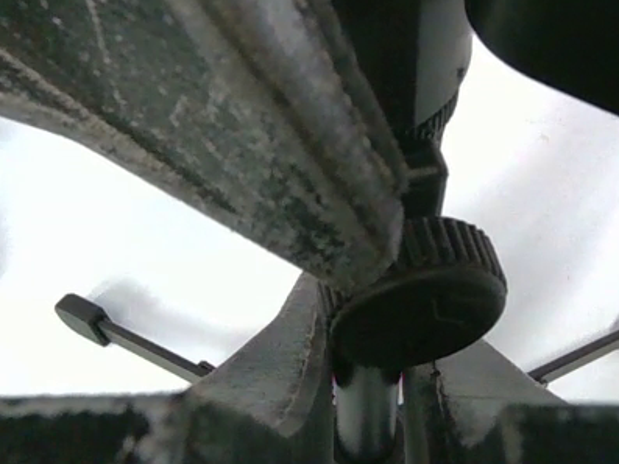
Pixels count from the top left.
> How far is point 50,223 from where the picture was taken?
roughly 28.3 cm
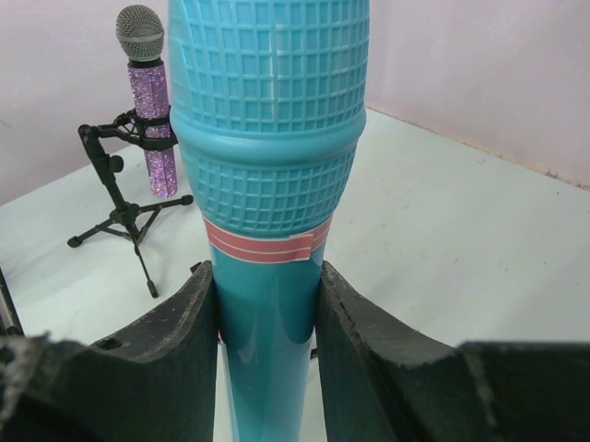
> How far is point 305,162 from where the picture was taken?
roughly 7.8 cm
